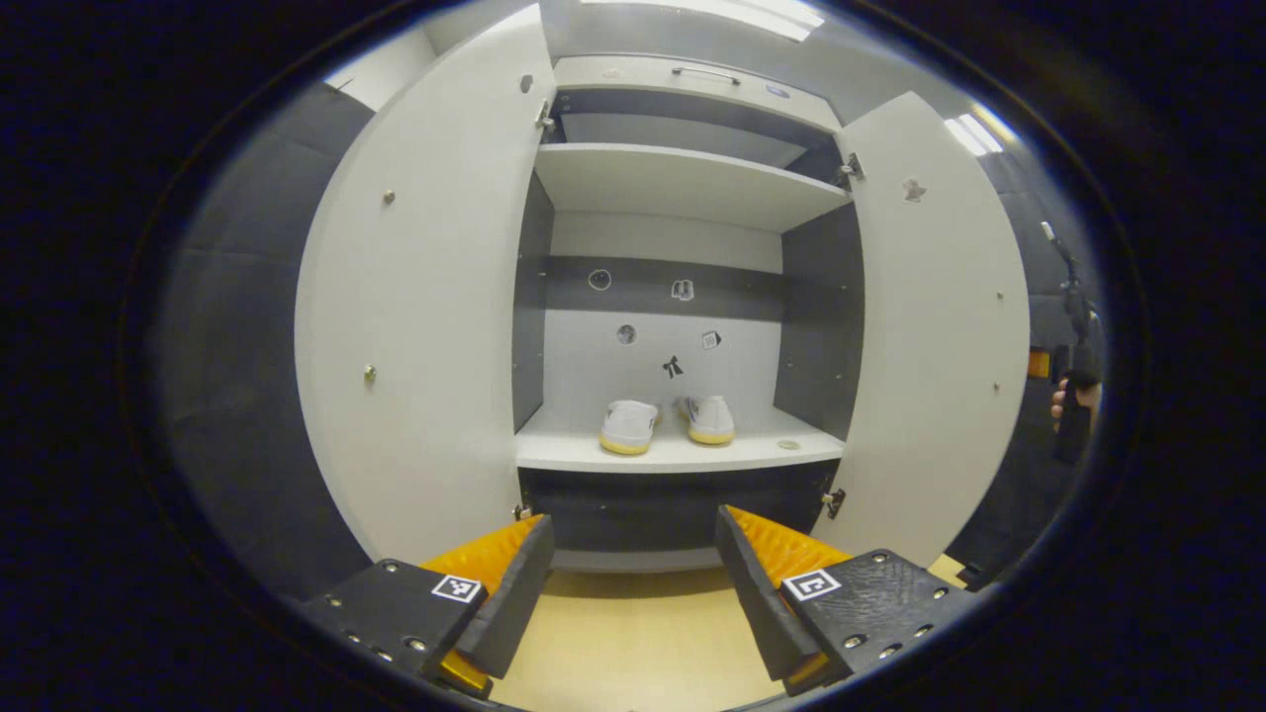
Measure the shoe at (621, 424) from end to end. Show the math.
Physical size ≈ 6.6 cm
Edges: (606, 419), (651, 434)
Apparent size = √((651 - 606)² + (434 - 419)²) = 47 px
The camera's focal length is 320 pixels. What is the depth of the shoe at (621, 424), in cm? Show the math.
Distance = focal length × physical size / apparent size = 320 × 6.6 / 47 = 44.9 cm
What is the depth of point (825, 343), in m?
0.494
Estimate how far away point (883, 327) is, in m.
0.341
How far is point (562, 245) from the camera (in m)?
0.590
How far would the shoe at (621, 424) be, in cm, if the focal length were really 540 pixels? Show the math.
Distance = focal length × physical size / apparent size = 540 × 6.6 / 47 = 75.8 cm
